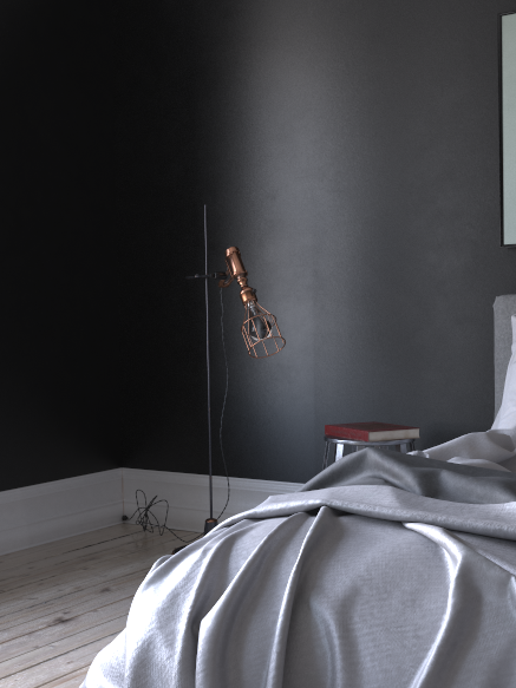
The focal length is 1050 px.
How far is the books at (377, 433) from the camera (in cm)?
472.3
